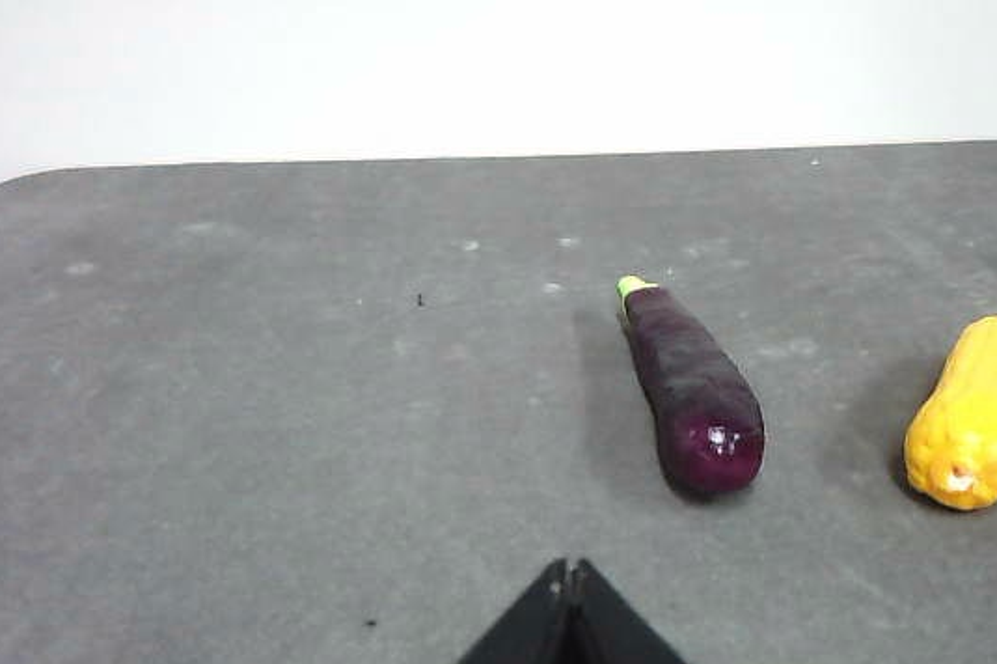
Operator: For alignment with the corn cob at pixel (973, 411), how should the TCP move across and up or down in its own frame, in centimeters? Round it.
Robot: 15 cm right, 4 cm down
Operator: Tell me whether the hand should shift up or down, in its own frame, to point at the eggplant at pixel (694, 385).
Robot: Down
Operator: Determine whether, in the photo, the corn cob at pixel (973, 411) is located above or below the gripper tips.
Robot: Above
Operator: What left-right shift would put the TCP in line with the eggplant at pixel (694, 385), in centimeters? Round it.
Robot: 5 cm right
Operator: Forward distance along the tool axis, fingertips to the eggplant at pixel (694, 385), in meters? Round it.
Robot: Approximately 0.20 m
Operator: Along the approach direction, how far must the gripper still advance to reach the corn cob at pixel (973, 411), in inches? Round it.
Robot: Approximately 7 in
